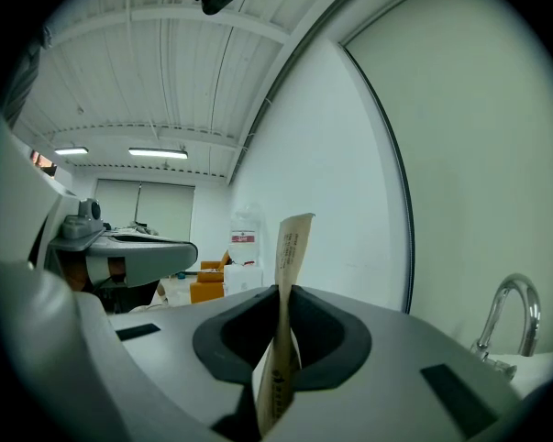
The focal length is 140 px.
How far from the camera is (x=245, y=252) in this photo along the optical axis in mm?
1182

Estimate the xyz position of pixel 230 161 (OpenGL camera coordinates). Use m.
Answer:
(-1.169, 1.486, -3.255)

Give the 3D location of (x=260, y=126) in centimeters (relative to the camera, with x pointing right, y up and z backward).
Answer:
(-24.3, 139.4, -178.9)

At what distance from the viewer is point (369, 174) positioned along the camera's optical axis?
387mm

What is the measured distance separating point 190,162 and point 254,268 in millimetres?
3517

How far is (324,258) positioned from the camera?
546mm

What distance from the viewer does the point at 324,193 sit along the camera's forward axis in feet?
1.896

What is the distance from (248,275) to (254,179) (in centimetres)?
113.1

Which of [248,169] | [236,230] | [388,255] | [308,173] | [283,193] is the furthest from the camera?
[248,169]

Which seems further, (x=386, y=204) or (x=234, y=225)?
(x=234, y=225)

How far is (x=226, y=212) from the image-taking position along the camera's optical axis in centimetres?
406.2

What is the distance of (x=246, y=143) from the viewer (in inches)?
94.74

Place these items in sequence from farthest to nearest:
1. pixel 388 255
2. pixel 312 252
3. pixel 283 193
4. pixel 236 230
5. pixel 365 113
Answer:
pixel 236 230 > pixel 283 193 > pixel 312 252 > pixel 365 113 > pixel 388 255

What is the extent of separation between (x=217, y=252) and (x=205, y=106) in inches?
136.94

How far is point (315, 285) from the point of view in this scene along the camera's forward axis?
57.6cm

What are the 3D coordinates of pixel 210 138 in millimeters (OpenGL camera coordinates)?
(-1244, 1529, -2214)

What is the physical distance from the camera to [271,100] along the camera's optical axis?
1.469 m

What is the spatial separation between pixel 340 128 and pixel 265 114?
5.449 ft

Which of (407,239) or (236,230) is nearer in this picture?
(407,239)

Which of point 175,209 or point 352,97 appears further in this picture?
point 175,209

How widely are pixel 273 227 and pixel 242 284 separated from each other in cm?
54.4

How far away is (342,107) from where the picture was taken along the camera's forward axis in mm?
481

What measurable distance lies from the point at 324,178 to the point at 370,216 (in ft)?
0.943
